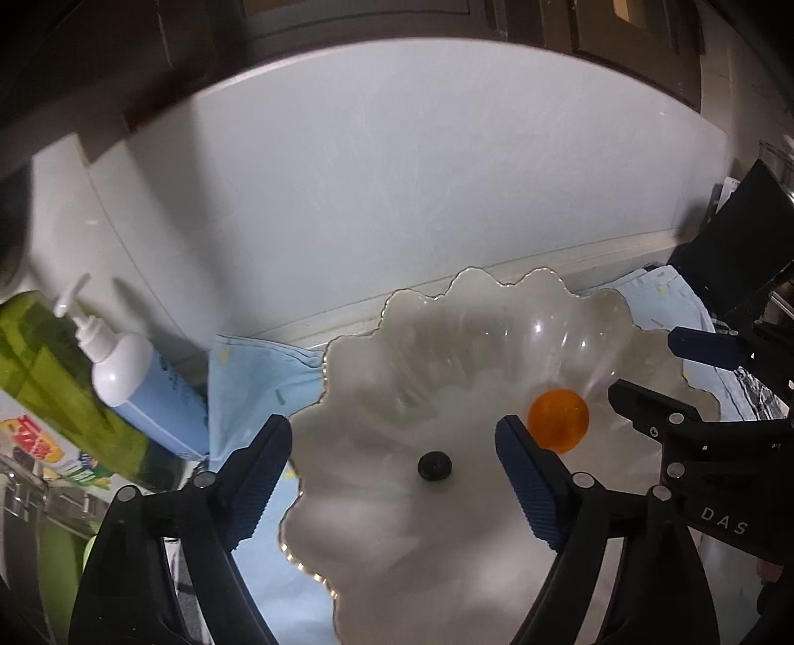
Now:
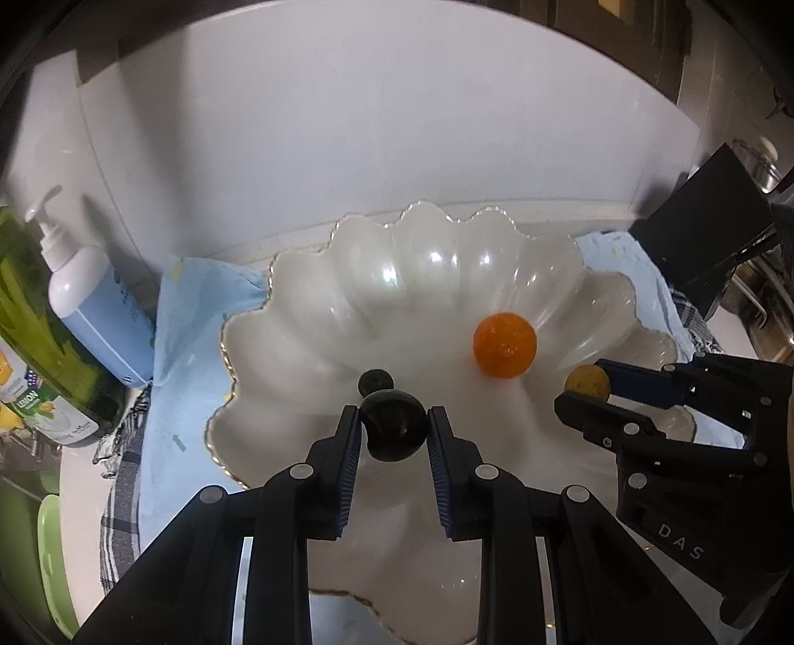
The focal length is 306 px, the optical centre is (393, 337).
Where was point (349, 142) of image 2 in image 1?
[390, 215]
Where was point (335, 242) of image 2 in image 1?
[386, 323]
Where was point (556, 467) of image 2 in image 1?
hidden
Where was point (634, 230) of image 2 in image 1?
[676, 260]
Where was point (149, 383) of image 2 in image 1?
[206, 458]
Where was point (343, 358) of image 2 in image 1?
[402, 443]
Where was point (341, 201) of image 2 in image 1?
[388, 275]
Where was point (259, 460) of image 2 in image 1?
[333, 552]
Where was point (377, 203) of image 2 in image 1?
[424, 273]
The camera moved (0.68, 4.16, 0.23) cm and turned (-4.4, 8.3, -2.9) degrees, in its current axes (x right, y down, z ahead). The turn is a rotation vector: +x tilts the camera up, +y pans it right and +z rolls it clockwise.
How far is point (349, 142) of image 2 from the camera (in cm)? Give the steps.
Same point in image 1: (390, 215)
Lens distortion: too large to triangulate
Depth ≈ 18.6 cm
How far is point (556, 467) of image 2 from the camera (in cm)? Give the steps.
Same point in image 1: hidden, so can't triangulate
Depth ≈ 16.3 cm
